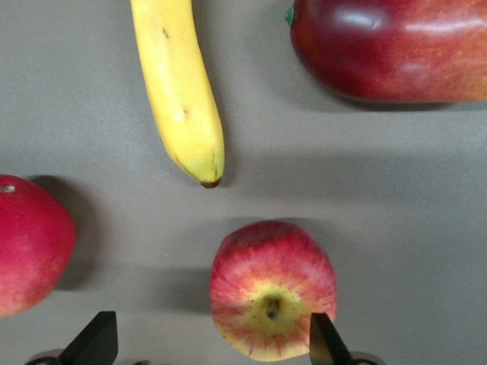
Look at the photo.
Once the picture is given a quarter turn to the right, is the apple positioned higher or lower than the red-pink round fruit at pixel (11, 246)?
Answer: lower
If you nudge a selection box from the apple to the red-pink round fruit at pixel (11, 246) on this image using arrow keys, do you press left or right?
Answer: left
